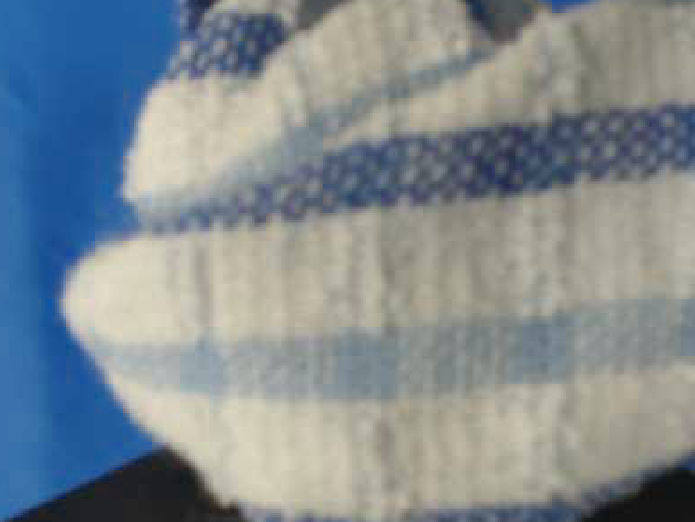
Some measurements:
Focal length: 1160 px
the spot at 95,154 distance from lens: 27.7 cm
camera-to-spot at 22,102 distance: 28.5 cm
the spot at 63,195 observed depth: 27.6 cm
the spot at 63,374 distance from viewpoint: 26.3 cm
